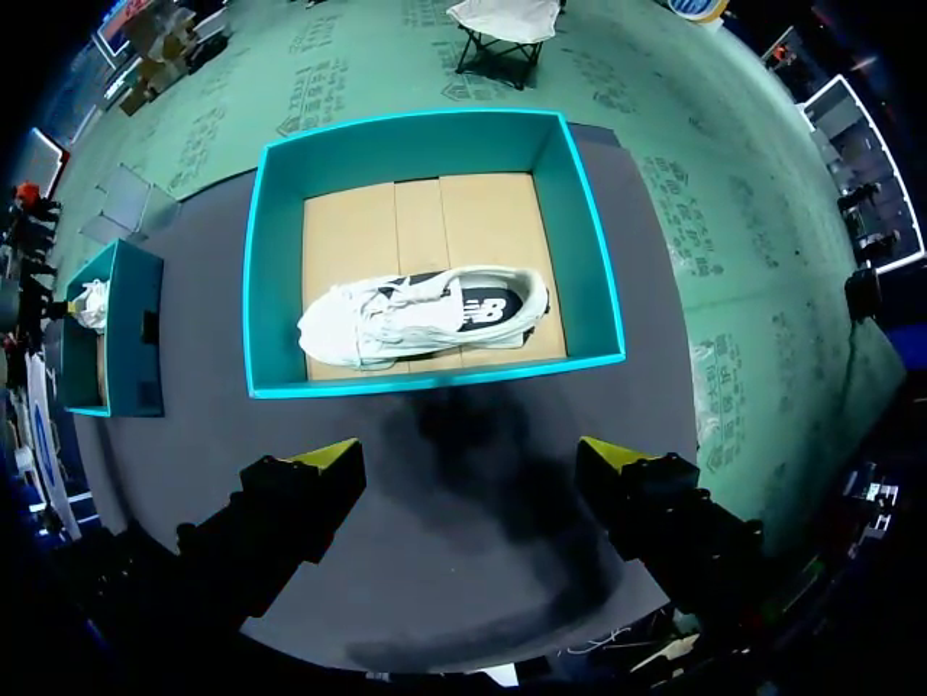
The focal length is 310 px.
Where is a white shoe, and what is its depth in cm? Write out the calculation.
Location: (419, 318)
Endpoints: (417, 279), (428, 352)
Size in pixels = sqrt((428 - 417)^2 + (352 - 279)^2) = 74 px
Actual size ≈ 7.4 cm
Depth = focal length * actual size / size in pixels = 310 * 7.4 / 74 = 31.0 cm
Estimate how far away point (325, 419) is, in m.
0.371
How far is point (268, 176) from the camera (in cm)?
27.0
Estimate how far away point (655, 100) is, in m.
1.509
